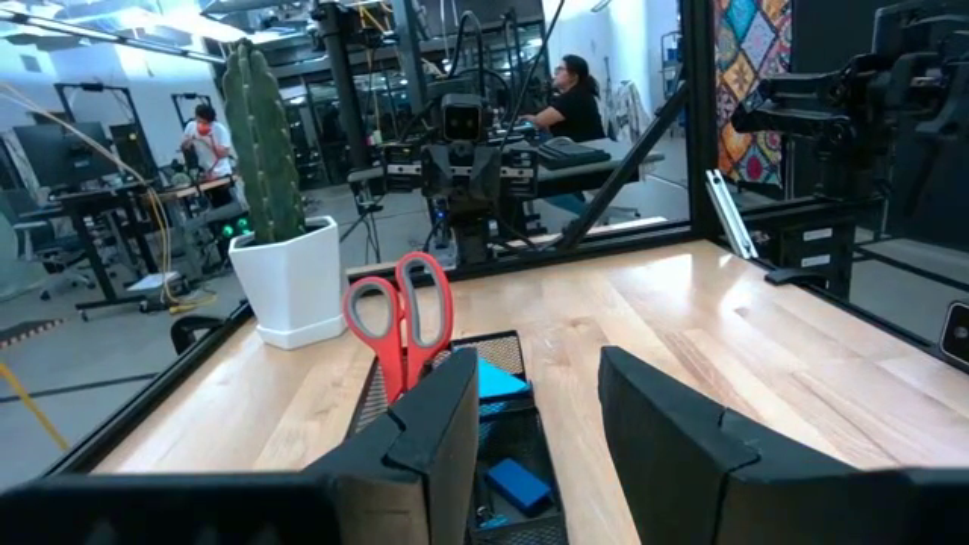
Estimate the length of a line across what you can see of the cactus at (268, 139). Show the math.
Physical span ≈ 6.7 cm
Edge pixels: (233, 147), (288, 135)
Span in the image = √((288 − 233)² + (147 − 135)²) = 56 px
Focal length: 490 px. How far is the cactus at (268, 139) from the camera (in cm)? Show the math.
Depth = focal length × physical span / span in the image = 490 × 6.7 / 56 = 58.6 cm
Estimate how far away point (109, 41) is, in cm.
457.4
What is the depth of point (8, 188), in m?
4.612
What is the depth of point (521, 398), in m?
0.393
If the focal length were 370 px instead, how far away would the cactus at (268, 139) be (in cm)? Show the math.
Depth = focal length × physical span / span in the image = 370 × 6.7 / 56 = 44.3 cm
